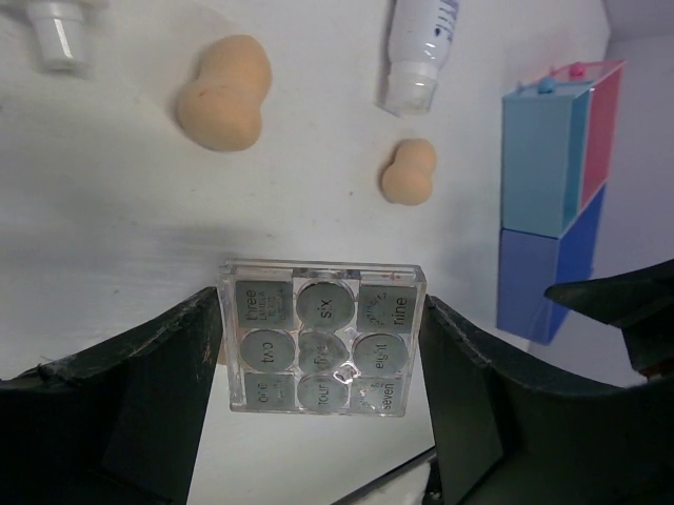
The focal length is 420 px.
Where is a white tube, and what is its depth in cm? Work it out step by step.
Pixel: (422, 31)
Edges: (389, 50), (446, 61)
Size in pixels = √((446 - 389)² + (61 - 50)²) = 58 px
Actual size ≈ 4.0 cm
Distance from the camera = focal length · actual size / size in pixels = 420 · 4.0 / 58 = 29.0 cm
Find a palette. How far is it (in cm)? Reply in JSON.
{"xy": [321, 336], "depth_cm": 14.4}
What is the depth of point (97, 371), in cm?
7.5
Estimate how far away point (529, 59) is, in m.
0.49
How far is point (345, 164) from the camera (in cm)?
29.5
